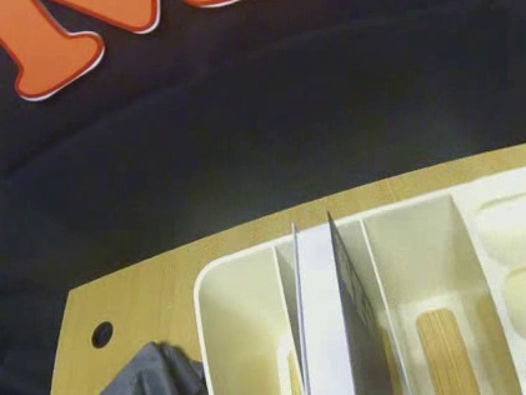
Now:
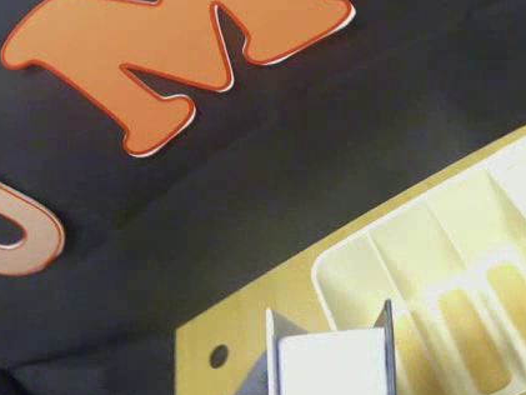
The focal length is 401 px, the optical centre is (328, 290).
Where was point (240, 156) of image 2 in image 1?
[151, 116]
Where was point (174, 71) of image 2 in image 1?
[89, 4]
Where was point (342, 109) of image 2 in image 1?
[292, 78]
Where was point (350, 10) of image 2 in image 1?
out of view
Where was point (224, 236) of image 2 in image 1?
[123, 206]
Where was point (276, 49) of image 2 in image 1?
out of view
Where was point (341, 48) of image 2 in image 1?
[312, 2]
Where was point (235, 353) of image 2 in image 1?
[119, 335]
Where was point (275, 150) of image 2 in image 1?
[195, 115]
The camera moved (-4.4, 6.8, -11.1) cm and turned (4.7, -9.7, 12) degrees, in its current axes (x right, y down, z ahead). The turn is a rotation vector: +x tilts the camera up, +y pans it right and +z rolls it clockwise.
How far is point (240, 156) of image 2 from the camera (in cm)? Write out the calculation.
Match in image 1: (151, 116)
Lens distortion: too large to triangulate
Estimated depth: about 54.3 cm
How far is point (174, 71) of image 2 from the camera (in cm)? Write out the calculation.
Match in image 1: (89, 4)
Lens distortion: too large to triangulate
Estimated depth: about 38.7 cm
